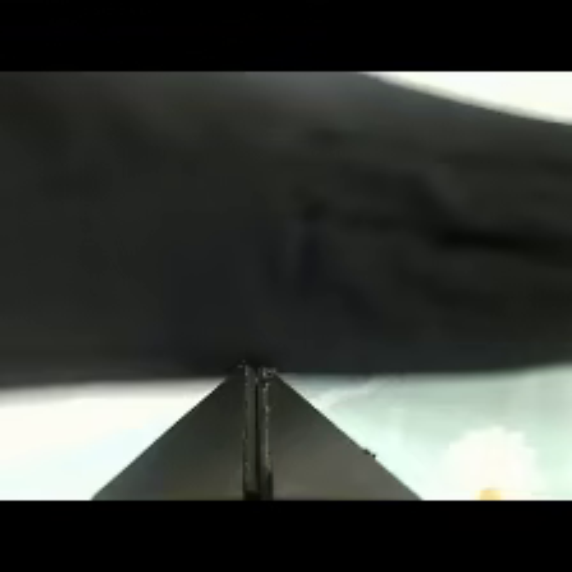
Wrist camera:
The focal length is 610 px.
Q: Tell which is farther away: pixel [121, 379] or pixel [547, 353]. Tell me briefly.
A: Probably pixel [547, 353].
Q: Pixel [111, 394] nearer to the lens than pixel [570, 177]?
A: Yes.
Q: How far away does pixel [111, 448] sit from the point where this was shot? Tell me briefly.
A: Looks like 28.4 centimetres.
